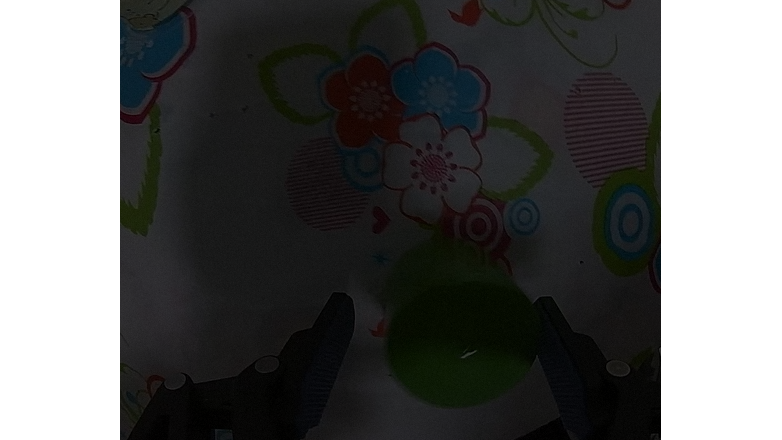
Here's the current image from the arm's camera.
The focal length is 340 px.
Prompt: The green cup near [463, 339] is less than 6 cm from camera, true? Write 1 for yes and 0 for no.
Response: 0

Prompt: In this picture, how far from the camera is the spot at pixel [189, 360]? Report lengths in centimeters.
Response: 14.0 cm

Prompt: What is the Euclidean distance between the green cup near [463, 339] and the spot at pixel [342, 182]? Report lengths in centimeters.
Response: 7.6 cm

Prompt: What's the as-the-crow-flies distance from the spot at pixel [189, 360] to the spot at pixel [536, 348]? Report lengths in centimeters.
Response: 16.1 cm

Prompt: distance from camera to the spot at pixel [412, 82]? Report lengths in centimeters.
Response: 12.9 cm

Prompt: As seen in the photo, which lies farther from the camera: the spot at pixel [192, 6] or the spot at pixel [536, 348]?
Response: the spot at pixel [192, 6]

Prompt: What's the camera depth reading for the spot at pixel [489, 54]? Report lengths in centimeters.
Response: 12.8 cm

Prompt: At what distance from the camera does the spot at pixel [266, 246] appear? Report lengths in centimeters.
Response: 13.5 cm

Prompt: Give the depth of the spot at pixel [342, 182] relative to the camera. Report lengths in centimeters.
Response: 13.3 cm

